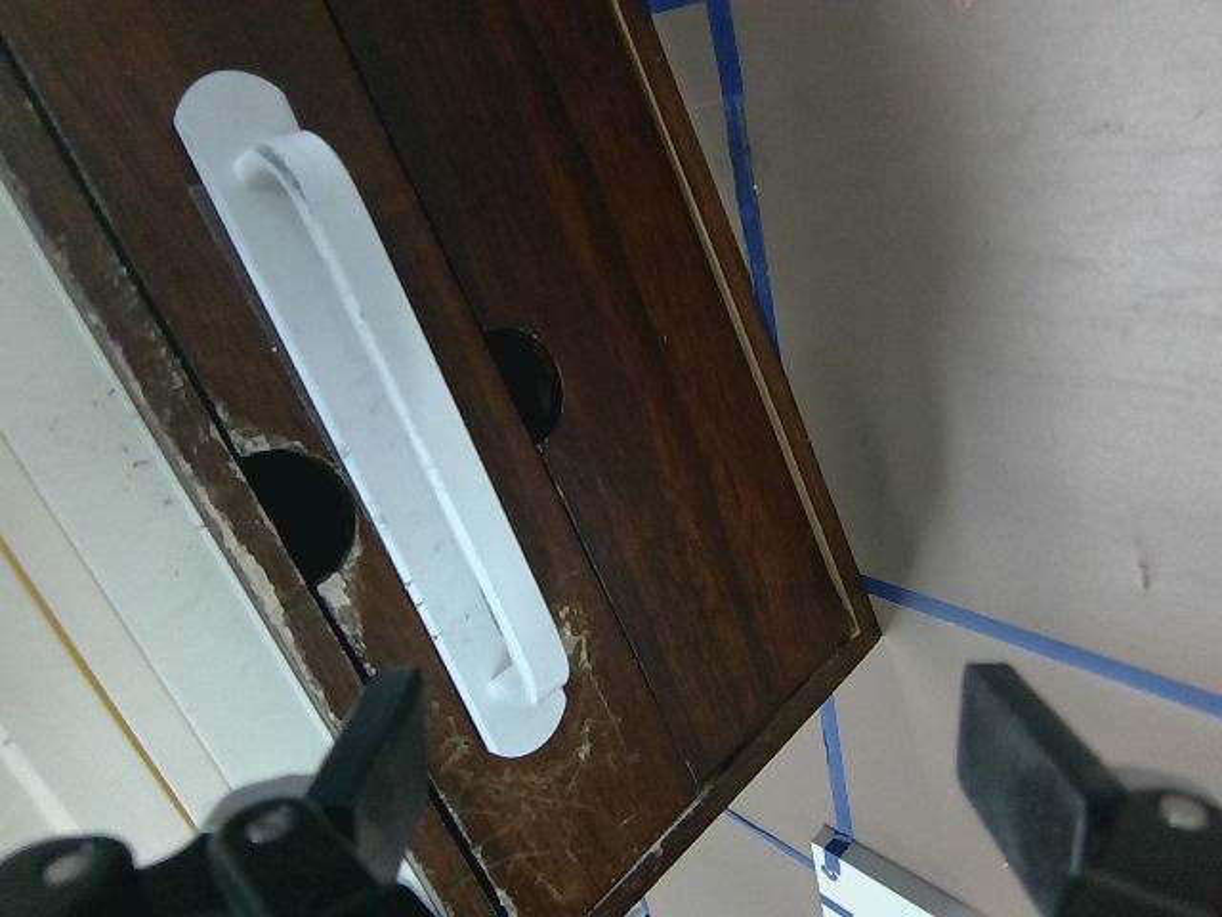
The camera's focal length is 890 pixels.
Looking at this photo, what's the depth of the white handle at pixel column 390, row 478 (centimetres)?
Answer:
23.5
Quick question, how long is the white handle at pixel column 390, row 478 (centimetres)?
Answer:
20.3
